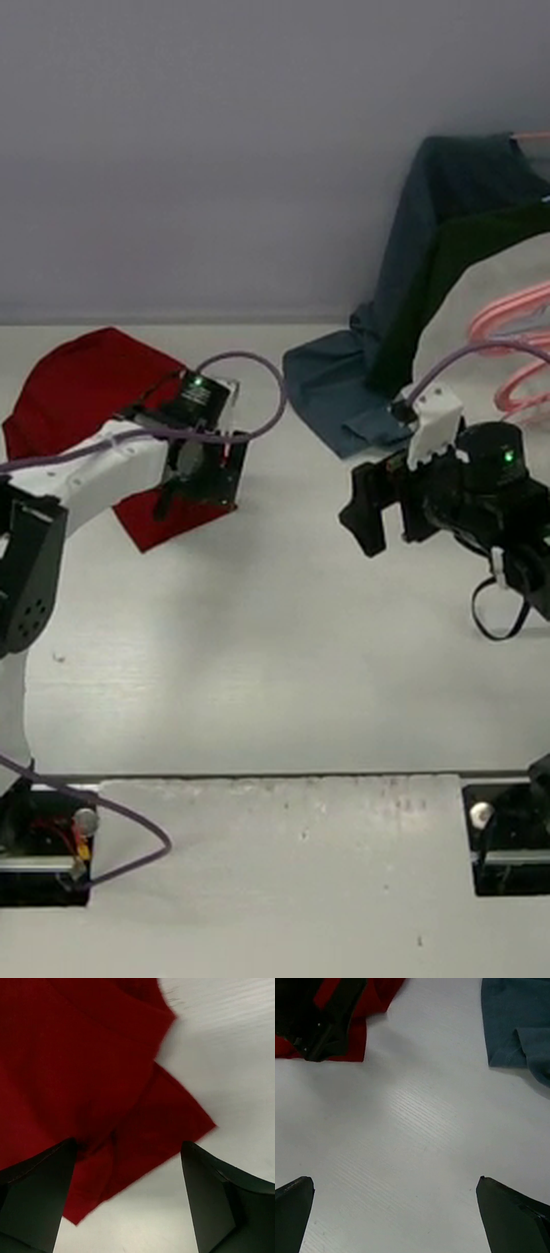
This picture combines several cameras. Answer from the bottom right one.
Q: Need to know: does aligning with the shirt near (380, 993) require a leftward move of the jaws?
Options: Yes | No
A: Yes
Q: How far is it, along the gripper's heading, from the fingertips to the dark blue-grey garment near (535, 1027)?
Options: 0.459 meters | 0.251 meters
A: 0.251 meters
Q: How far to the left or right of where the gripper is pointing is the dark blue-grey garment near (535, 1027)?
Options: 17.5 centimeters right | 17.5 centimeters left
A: 17.5 centimeters right
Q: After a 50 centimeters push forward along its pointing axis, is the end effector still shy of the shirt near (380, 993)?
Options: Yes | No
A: No
